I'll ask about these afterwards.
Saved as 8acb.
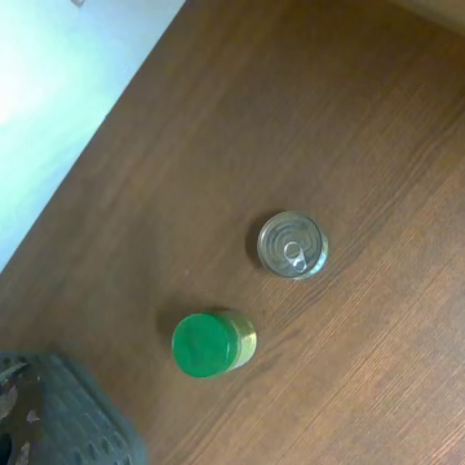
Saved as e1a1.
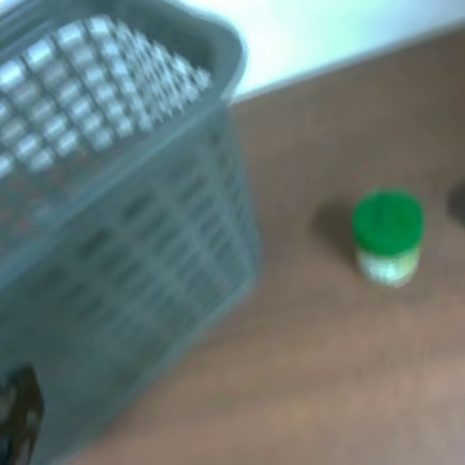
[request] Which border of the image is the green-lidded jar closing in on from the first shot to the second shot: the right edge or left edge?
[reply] Right edge
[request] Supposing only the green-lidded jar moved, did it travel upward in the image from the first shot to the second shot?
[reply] Yes
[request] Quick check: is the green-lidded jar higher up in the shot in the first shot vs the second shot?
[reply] No
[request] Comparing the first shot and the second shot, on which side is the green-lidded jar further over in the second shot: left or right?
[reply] Right
